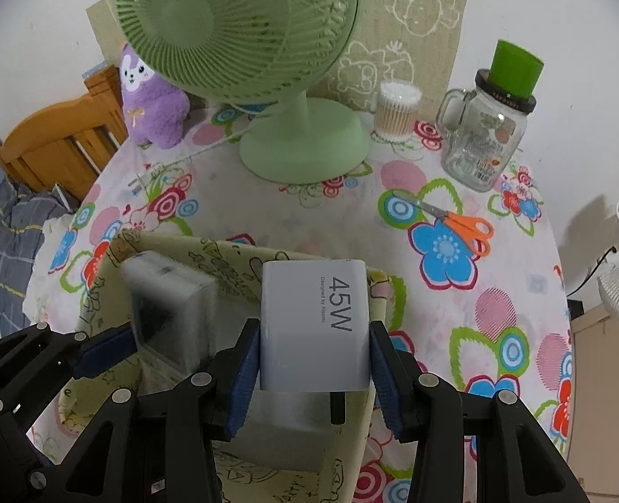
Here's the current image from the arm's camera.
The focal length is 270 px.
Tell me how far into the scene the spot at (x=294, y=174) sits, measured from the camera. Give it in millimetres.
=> 308 millimetres
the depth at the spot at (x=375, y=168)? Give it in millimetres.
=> 316 millimetres
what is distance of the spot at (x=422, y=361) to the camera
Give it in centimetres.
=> 20.7 centimetres
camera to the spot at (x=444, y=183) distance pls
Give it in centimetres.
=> 30.2 centimetres
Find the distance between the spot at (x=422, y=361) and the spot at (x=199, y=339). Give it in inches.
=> 7.2 inches
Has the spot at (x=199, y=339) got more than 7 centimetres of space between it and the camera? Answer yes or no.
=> yes
